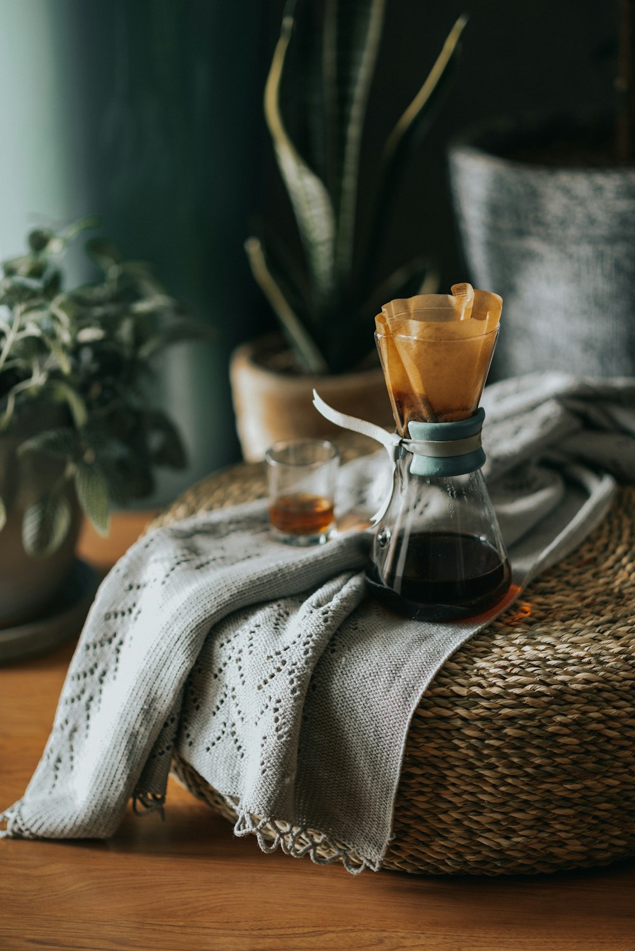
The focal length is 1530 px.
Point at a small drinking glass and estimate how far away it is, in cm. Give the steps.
Pixel: (301, 490)
Opposite edges: (301, 544), (302, 439)
Size in the image = √((302 - 301)² + (544 - 439)²) = 105 px
Actual size ≈ 8.5 cm
Distance from the camera = focal length · actual size / size in the image = 1530 · 8.5 / 105 = 123.9 cm
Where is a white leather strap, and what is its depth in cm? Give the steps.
Pixel: (363, 430)
Opposite edges: (315, 390), (392, 496)
Size in the image = √((392 - 315)² + (496 - 390)²) = 131 px
Actual size ≈ 9.3 cm
Distance from the camera = focal length · actual size / size in the image = 1530 · 9.3 / 131 = 108.6 cm
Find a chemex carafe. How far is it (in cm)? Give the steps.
Pixel: (438, 458)
Opposite edges: (438, 296), (438, 618)
Size in the image = 618 - 296 = 322 px
Actual size ≈ 22.7 cm
Distance from the camera = focal length · actual size / size in the image = 1530 · 22.7 / 322 = 107.9 cm
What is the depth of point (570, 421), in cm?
132.2
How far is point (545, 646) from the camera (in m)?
1.07
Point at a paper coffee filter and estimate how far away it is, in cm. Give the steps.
Pixel: (436, 352)
Opposite edges: (402, 433), (467, 285)
Size in the image = √((467 - 402)² + (433 - 285)²) = 162 px
Actual size ≈ 11.0 cm
Distance from the camera = focal length · actual size / size in the image = 1530 · 11.0 / 162 = 103.9 cm
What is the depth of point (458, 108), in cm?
184.9
